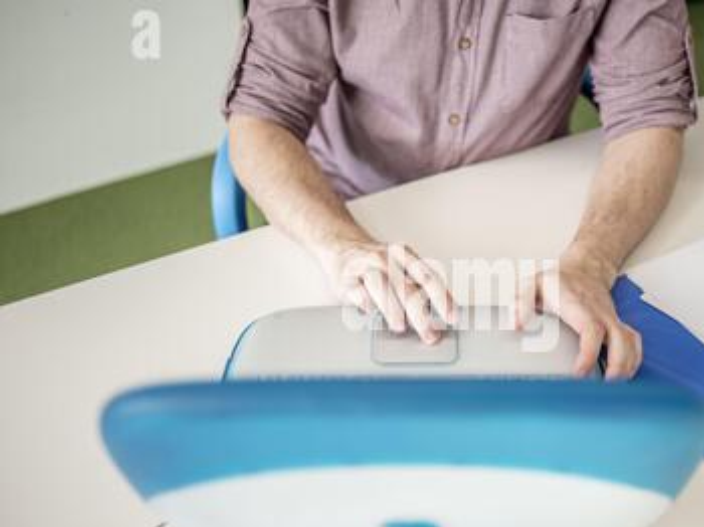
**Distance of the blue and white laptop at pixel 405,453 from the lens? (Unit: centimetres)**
Its depth is about 57.5 cm.

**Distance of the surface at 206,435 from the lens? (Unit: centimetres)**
Its depth is about 56.4 cm.

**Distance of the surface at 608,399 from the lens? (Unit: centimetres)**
Its depth is about 55.9 cm.

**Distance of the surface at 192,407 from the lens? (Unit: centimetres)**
Its depth is about 55.7 cm.

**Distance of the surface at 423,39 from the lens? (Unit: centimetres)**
Its depth is about 109.3 cm.

